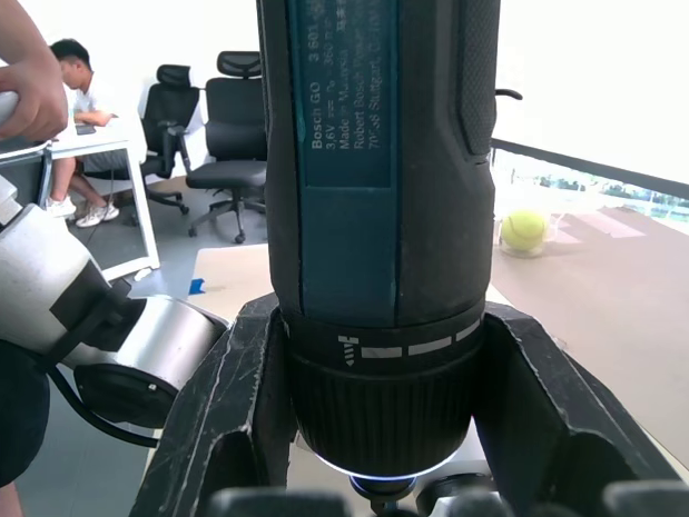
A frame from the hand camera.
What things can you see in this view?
I can see a Bosch power tool, black gripper jaws, a white and silver robot arm, a tennis ball, office chairs, tables and a seated person.
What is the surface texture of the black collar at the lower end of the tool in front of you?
It has fine ridges running along it.
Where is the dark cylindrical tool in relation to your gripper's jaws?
Between the jaws
Guess how far the point at pixel 381,216 is from the lens. Measure in m.
Along the camera's viewing axis, the point at pixel 381,216 is 0.063 m out.
What's the length of the vector from the spot at pixel 414,186 to the point at pixel 381,216? Measure in m.
The distance of the spot at pixel 414,186 from the point at pixel 381,216 is about 0.006 m.
Along the viewing direction, how far away is the spot at pixel 37,320? Measure in m.
The depth of the spot at pixel 37,320 is 0.229 m.
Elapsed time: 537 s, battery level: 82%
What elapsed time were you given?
The elapsed time is 537 s.
Depth of the spot at pixel 318,105 from the viewer? Measure in m.
The range from the camera to the spot at pixel 318,105 is 0.061 m.
